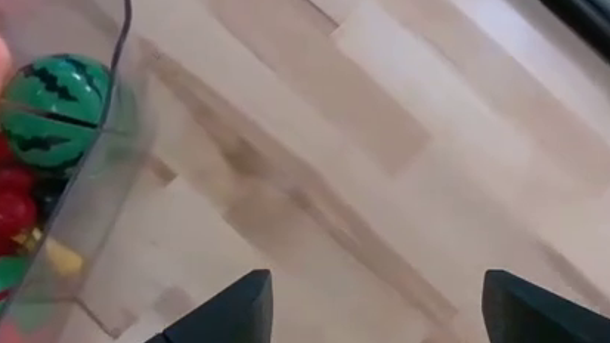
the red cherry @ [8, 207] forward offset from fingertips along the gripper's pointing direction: 12 centimeters
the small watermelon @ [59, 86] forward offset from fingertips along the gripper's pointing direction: 13 centimeters
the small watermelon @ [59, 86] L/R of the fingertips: left
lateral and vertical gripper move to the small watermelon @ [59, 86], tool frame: 14 centimeters left / 3 centimeters up
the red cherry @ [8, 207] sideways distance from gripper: 17 centimeters left
